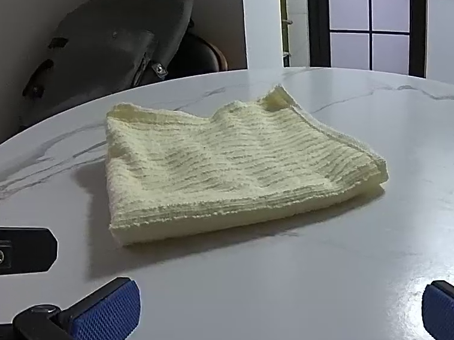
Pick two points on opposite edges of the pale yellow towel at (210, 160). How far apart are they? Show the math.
True size: about 17.0 cm
Edge pixels: (107, 177), (352, 139)
Apparent size = sqrt((352 - 107)^2 + (177 - 139)^2) = 248 px
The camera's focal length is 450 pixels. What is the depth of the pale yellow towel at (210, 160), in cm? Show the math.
Depth = focal length * true size / apparent size = 450 * 17.0 / 248 = 30.8 cm
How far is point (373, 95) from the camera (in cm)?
48.6
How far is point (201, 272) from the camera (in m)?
0.220
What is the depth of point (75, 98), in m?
0.832
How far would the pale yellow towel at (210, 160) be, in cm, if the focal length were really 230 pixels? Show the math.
Depth = focal length * true size / apparent size = 230 * 17.0 / 248 = 15.8 cm
